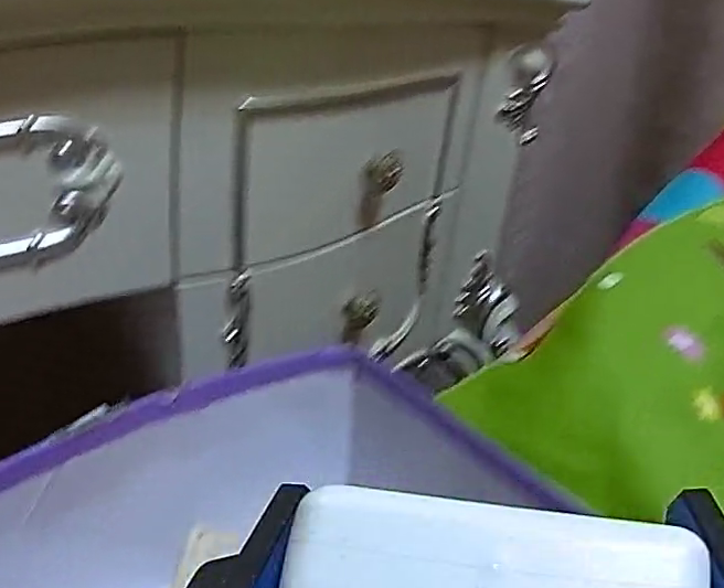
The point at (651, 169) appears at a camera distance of 72cm.
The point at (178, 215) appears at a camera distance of 38cm.
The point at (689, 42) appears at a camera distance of 63cm.
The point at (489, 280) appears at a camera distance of 65cm.
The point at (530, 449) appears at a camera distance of 29cm.
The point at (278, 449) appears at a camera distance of 35cm.
